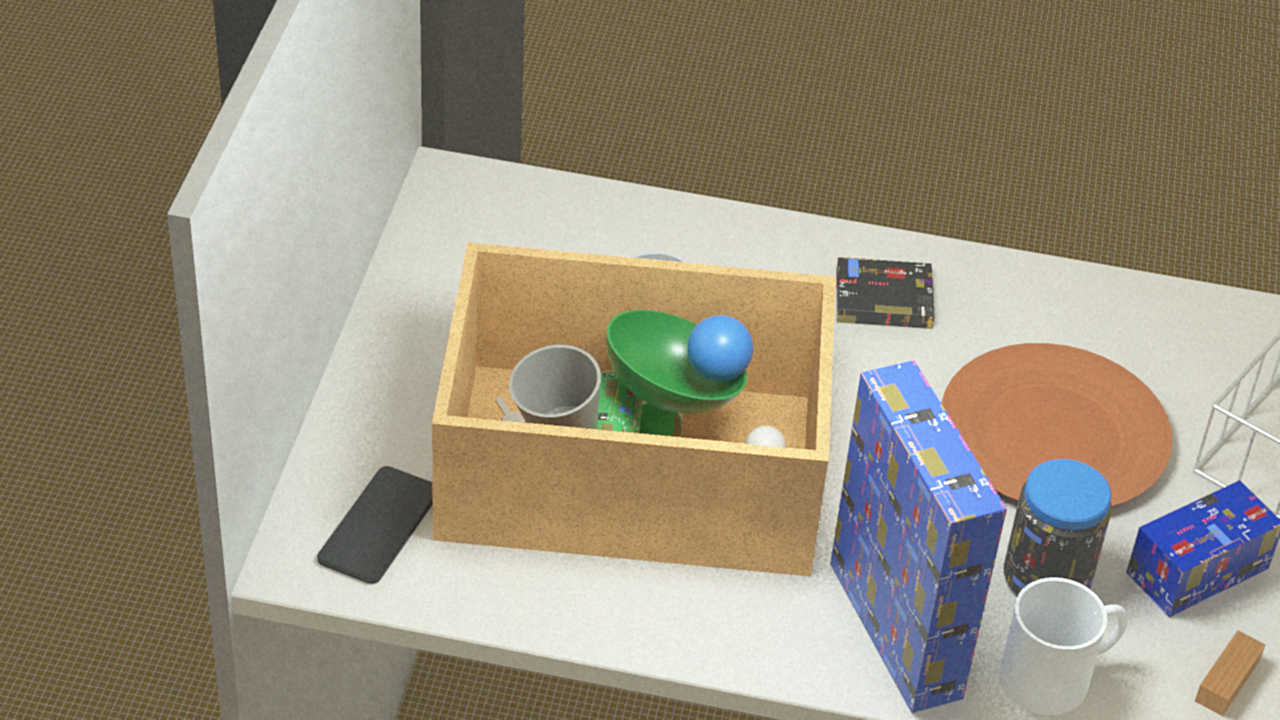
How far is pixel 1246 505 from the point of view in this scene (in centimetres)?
253.4

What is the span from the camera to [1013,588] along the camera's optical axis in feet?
8.273

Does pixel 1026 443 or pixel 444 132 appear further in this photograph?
pixel 444 132

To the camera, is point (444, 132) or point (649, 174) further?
point (649, 174)

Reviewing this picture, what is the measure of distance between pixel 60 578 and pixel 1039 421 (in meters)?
1.585

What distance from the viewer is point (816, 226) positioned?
2.907 meters

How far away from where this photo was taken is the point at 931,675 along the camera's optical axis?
2.382 meters

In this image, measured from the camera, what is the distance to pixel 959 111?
176.91 inches

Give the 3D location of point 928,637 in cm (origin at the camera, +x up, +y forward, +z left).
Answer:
(-25.6, 233.5, -26.6)

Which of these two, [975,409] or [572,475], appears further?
[975,409]

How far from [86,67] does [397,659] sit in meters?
1.524

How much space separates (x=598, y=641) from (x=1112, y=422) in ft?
2.069

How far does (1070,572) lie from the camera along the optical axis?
2474 mm

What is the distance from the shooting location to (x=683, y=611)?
2491mm

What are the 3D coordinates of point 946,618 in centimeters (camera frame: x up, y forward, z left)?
(-23.7, 232.4, -28.1)

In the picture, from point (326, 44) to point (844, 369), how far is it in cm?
67.6

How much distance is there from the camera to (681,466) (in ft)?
7.985
